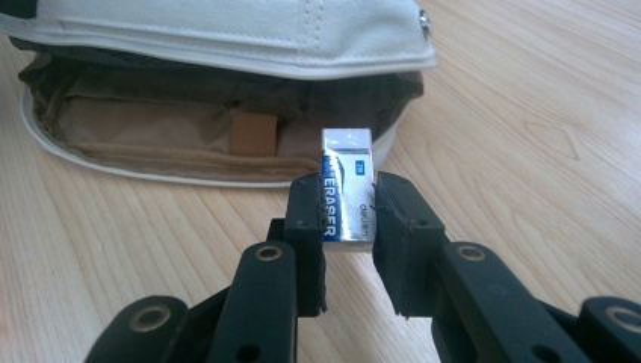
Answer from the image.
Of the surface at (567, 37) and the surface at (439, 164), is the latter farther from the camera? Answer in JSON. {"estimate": false}
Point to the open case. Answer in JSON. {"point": [229, 144]}
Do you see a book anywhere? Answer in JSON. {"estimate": false}
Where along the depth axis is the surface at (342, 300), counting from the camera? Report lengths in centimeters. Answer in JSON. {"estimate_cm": 14.0}
